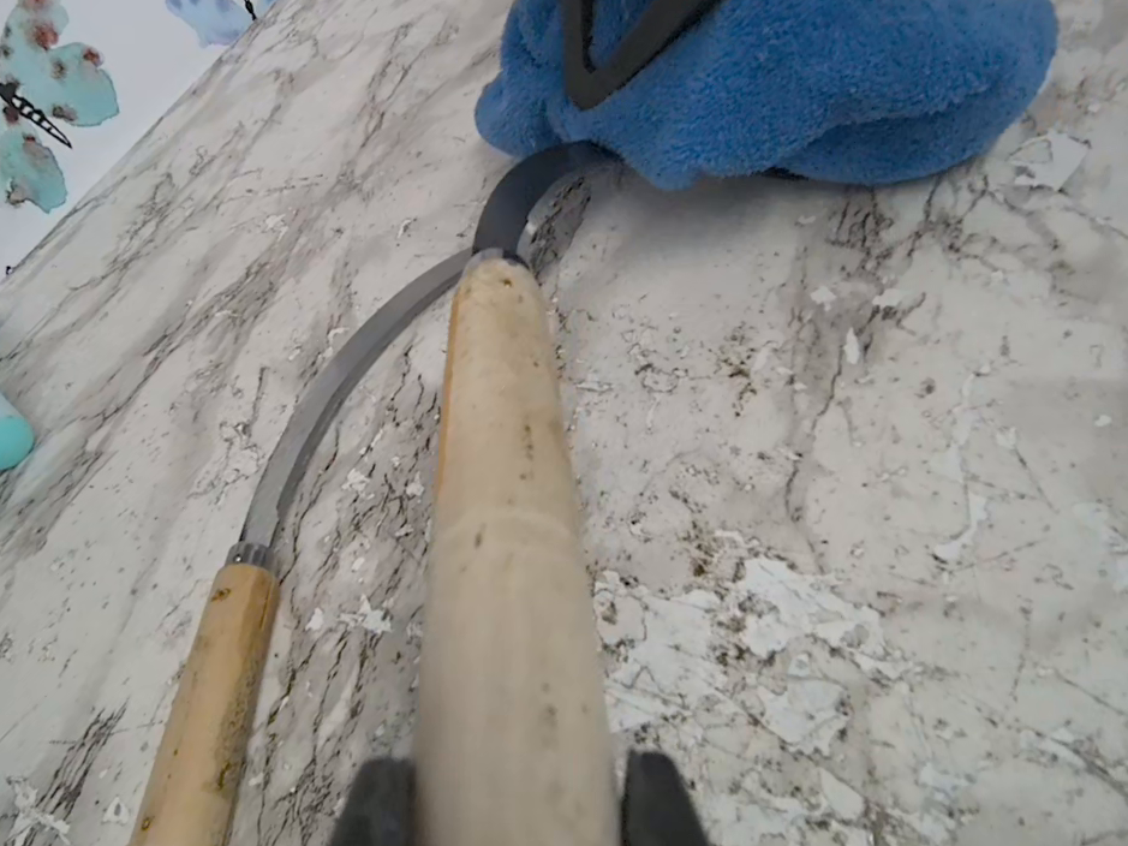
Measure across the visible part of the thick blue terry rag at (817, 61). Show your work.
Actual size ≈ 16.8 cm
Endpoints: (499, 66), (1053, 59)
Size in the image = √((1053 − 499)² + (66 − 59)²) = 554 px
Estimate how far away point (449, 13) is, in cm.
49.7
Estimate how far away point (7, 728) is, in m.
0.275
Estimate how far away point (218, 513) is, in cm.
30.2
